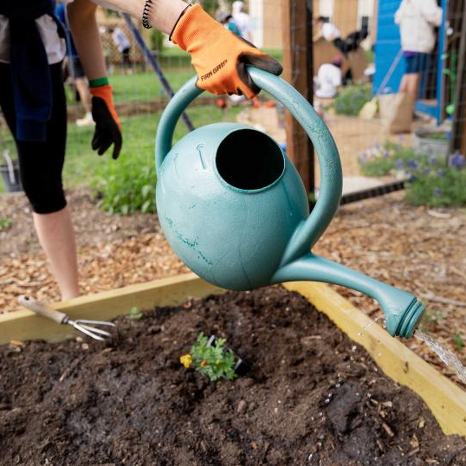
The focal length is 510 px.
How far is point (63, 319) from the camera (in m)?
1.704
